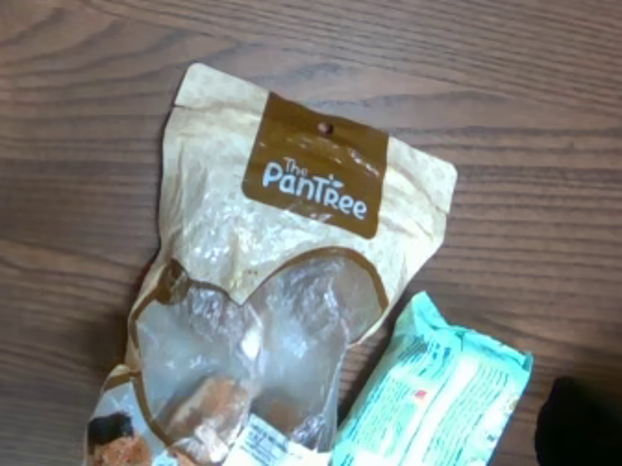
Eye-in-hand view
The camera is separated from pixel [150, 36] by 29.7 centimetres.
The camera is separated from pixel [487, 82] by 34.2 centimetres.
The camera is separated from pixel [134, 159] by 30.0 centimetres.
The camera is separated from pixel [450, 291] by 34.6 centimetres.
